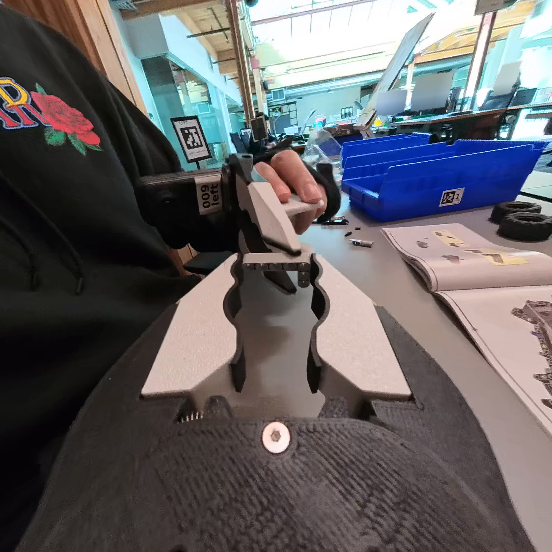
Of the spot at pixel (366, 258) and the spot at pixel (164, 500), which is a longer way from the camera?
spot at pixel (366, 258)
is the spot at pixel (473, 383) more distant from the lens than the spot at pixel (504, 151)
(yes/no)
no
Give me the depth of the spot at pixel (360, 397). Give it in inches. Digits only.
2.5
Which of the spot at pixel (212, 314) or the spot at pixel (70, 371) is the shorter distance from the camera?
spot at pixel (212, 314)
I'd like to know the distance between the spot at pixel (212, 314) and the spot at pixel (360, 397). Give it in inches. Digits only.
2.2
